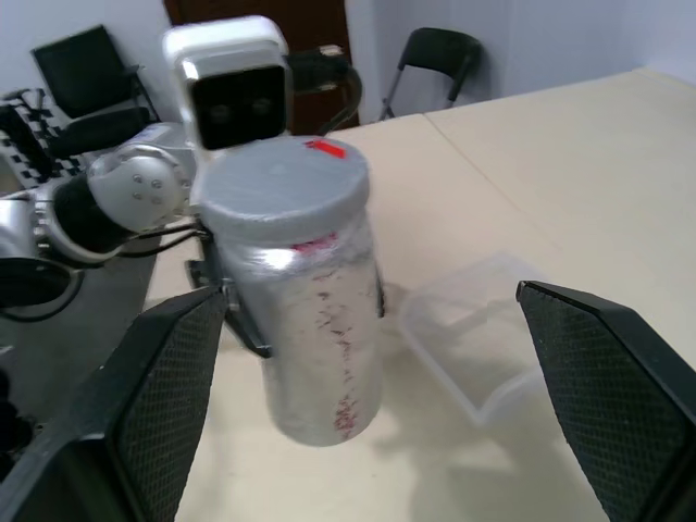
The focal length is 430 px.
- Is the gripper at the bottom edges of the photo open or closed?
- It is open, with its two dark fingers spread wide apart.
- Need to know the nearer one: pixel (298, 404) or the box at (479, 348).
- pixel (298, 404)
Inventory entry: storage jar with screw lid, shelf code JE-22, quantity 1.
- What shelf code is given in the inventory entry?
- The shelf code is JE-22.
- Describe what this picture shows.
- A white robot arm holds a clear jar with a grey lid above a pale tabletop, with a clear plastic container on the table and dark chairs in the background.
- Of pixel (274, 241) and pixel (471, 176), which sits deeper in the scene?
- pixel (471, 176)
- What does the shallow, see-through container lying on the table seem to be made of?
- It seems to be made of clear plastic.
